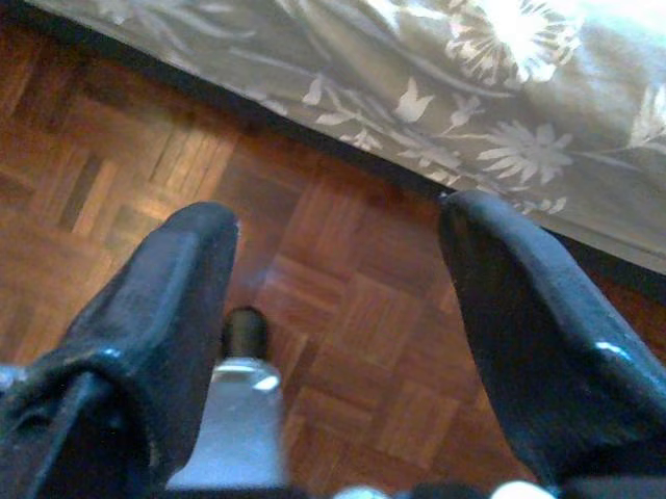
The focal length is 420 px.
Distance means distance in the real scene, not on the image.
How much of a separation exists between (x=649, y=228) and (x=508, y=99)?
7.46 inches

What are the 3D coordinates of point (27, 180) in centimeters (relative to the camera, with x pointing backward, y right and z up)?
(-63.2, -45.7, 9.9)

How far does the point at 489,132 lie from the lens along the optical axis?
0.321m

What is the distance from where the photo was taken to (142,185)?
644mm

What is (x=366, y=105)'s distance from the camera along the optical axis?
34.8cm

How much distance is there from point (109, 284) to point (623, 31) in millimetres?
343

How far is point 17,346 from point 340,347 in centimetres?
50.0

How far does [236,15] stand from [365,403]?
0.597m

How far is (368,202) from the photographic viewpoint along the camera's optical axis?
26.58 inches

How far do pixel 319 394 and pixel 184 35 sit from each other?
0.553 m

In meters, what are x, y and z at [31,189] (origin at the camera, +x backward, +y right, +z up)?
(-0.632, -0.451, 0.084)

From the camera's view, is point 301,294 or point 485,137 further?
point 301,294

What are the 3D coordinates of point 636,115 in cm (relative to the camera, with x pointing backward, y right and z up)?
(-28.7, 21.5, 9.0)

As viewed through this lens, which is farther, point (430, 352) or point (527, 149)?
point (430, 352)

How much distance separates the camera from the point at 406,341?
69.4 cm

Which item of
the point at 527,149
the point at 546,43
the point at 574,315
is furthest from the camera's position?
the point at 527,149

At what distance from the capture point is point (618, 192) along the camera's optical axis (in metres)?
0.332

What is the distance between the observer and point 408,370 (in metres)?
0.697

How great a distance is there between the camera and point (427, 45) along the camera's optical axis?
11.04 inches

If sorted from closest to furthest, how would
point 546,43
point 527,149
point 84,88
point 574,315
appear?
1. point 574,315
2. point 546,43
3. point 527,149
4. point 84,88

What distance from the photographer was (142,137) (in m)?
0.640

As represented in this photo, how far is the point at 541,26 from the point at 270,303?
0.523 m
